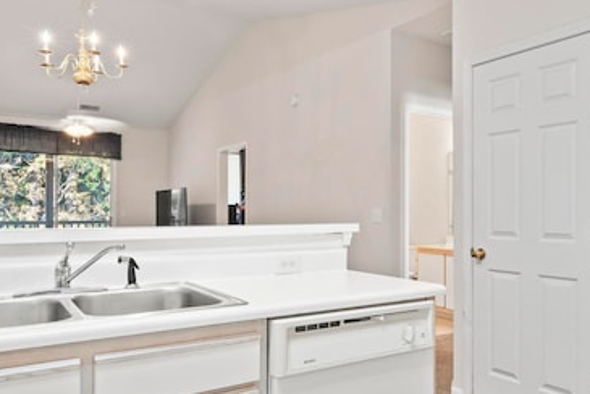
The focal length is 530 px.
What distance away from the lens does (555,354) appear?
251cm

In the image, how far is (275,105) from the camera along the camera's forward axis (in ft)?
19.4

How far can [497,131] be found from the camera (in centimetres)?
285

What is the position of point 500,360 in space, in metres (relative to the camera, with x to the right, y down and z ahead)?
(1.13, 0.90, 2.80)

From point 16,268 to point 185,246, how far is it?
0.55 metres

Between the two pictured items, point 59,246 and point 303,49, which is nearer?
point 59,246

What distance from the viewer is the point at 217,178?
7.55m

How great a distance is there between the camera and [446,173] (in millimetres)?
6367

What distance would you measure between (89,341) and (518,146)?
2.29 meters

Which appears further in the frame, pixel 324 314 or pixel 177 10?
pixel 177 10

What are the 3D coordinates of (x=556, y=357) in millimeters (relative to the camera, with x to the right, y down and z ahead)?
(1295, 794, 2502)

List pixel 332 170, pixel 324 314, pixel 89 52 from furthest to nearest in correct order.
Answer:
pixel 332 170 > pixel 89 52 > pixel 324 314

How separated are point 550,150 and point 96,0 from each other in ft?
16.9

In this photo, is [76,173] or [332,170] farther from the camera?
[76,173]

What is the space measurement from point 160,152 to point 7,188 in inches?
91.4

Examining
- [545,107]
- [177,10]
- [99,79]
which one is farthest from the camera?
[99,79]

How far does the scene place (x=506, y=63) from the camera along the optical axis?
2.81 meters

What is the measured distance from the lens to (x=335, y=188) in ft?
16.0

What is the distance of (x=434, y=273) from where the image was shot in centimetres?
556

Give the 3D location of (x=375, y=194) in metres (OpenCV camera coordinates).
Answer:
(0.68, -0.02, 4.39)

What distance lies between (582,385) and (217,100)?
19.7 feet

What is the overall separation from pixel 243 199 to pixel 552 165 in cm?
500

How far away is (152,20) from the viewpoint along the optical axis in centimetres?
643
